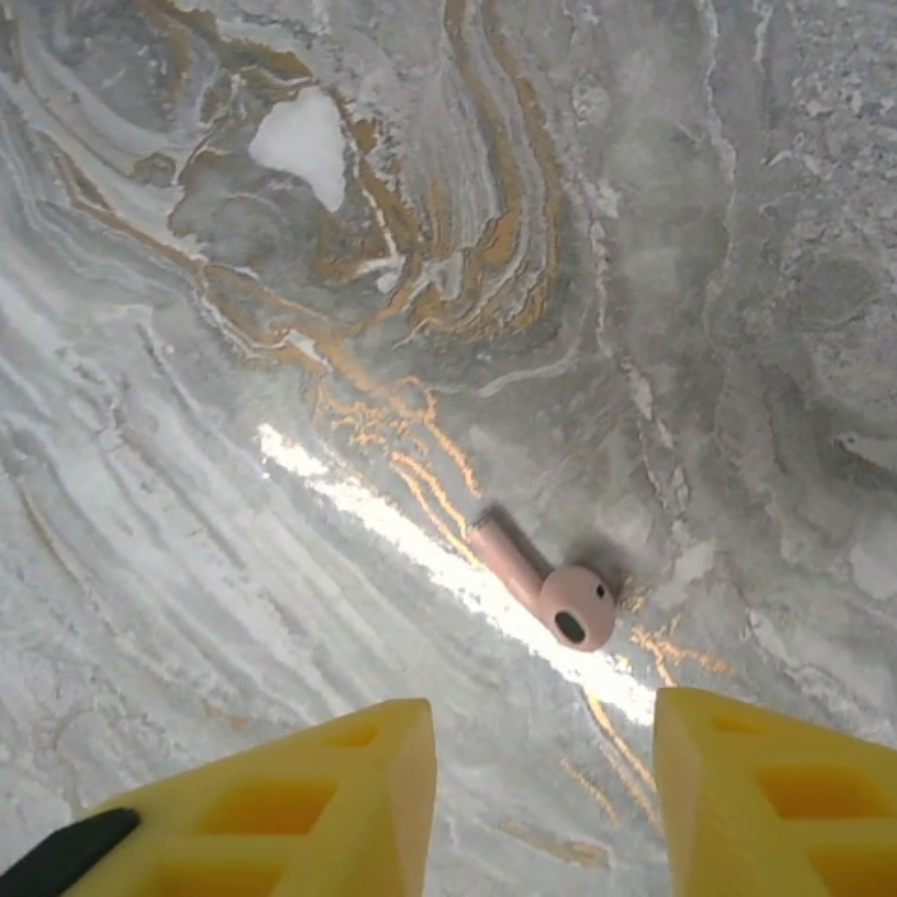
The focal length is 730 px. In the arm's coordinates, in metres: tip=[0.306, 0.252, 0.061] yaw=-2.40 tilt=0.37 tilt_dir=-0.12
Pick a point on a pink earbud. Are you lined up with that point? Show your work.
Pink earbud: pixel (572, 598)
Where the gripper would land: (601, 597)
Gap right in the picture ≈ -0.006 m
Gap up in the picture ≈ -0.001 m
Picture right, in the arm's axes = (cos(yaw), sin(yaw)) = (cos(-2.40), sin(-2.40)) = (-0.737, -0.675)
Picture up, in the arm's axes = (-sin(yaw), cos(yaw)) = (0.675, -0.737)
Move = gap right × picture right + gap up × picture up = -0.006 × (-0.737, -0.675) + (-0.001) × (0.675, -0.737) = (0.004, 0.005) m
New position = tip + move = (0.306, 0.252) + (0.004, 0.005) = (0.310, 0.257) m
Distance to move = √(0.004² + 0.005²) = 0.006 m
Lined up (within 0.02 m)? 0.006 < 0.02, so yes
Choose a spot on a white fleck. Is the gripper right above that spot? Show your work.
White fleck: pixel (298, 141)
Where the gripper would land: (601, 597)
Gap right in the picture ≈ -0.057 m
Gap up in the picture ≈ 0.084 m
Picture right, in the arm's axes = (cos(yaw), sin(yaw)) = (cos(-2.40), sin(-2.40)) = (-0.737, -0.675)
Picture up, in the arm's axes = (-sin(yaw), cos(yaw)) = (0.675, -0.737)
Move = gap right × picture right + gap up × picture up = -0.057 × (-0.737, -0.675) + 0.084 × (0.675, -0.737) = (0.099, -0.023) m
New position = tip + move = (0.306, 0.252) + (0.099, -0.023) = (0.405, 0.229) m
Distance to move = √(0.099² + (-0.023)²) = 0.102 m
Lined up (within 0.02 m)? 0.102 ≥ 0.02, so no
